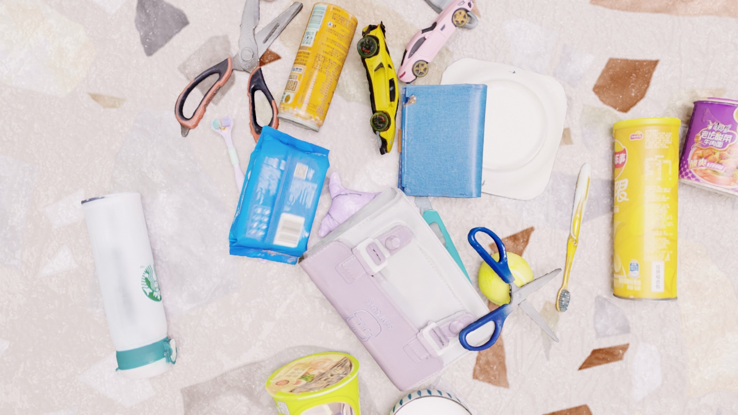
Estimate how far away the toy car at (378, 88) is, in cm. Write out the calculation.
Edge pixels: (368, 25), (390, 150)
True span across the line of sight ≈ 15.4 cm
Span in the image = √((390 − 368)² + (150 − 25)²) = 127 px
Focal length ≈ 530 px
Distance = focal length × true span / span in the image = 530 × 15.4 / 127 = 64.3 cm
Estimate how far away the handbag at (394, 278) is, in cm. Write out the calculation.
Edge pixels: (345, 220), (454, 360)
True span across the line of sight ≈ 20.1 cm
Span in the image = √((454 − 345)² + (360 − 220)²) = 177 px
Distance = focal length × true span / span in the image = 530 × 20.1 / 177 = 60.2 cm
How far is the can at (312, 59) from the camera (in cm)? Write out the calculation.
Edge pixels: (338, 6), (298, 124)
True span across the line of sight ≈ 15.2 cm
Span in the image = √((338 − 298)² + (124 − 6)²) = 125 px
Distance = focal length × true span / span in the image = 530 × 15.2 / 125 = 64.4 cm
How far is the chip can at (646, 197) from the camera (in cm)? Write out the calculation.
Edge pixels: (646, 118), (646, 299)
True span across the line of sight ≈ 21.6 cm
Span in the image = 299 − 118 = 181 px
Distance = focal length × true span / span in the image = 530 × 21.6 / 181 = 63.2 cm
